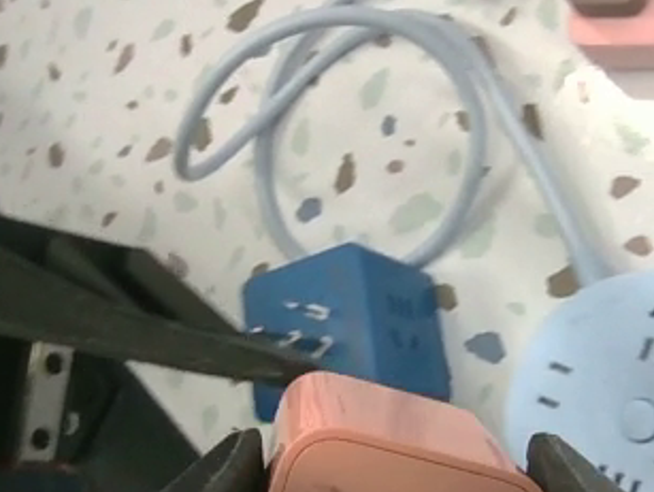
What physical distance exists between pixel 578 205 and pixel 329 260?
10.0cm

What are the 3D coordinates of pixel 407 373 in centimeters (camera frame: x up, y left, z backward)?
(-4.9, -3.1, -31.5)

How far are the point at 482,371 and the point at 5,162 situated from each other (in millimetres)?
403

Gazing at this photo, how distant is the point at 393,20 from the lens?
0.364m

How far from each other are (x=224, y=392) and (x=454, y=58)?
0.201 m

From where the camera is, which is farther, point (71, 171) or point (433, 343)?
point (71, 171)

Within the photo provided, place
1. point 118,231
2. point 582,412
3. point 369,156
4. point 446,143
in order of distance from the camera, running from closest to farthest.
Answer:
1. point 582,412
2. point 446,143
3. point 369,156
4. point 118,231

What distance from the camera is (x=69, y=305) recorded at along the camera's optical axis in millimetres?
165

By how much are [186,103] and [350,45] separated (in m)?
0.117

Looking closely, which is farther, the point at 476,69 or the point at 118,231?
the point at 118,231

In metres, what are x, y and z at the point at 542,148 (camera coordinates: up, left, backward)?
(0.039, -0.088, -0.341)

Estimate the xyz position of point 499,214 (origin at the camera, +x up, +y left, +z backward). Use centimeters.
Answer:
(1.3, -7.2, -34.7)

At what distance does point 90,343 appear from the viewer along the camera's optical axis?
16.4 cm

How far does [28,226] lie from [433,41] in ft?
0.662

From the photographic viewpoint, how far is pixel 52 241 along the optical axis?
20.3 centimetres

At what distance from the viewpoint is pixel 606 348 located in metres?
0.276

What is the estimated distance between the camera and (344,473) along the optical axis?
0.120m

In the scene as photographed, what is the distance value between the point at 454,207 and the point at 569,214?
0.175 feet

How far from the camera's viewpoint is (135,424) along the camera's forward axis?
46.2cm

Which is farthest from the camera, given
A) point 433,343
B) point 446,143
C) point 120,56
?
point 120,56

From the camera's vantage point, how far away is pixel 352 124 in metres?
0.408

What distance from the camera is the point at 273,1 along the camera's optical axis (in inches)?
18.11

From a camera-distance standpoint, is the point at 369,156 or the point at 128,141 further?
the point at 128,141
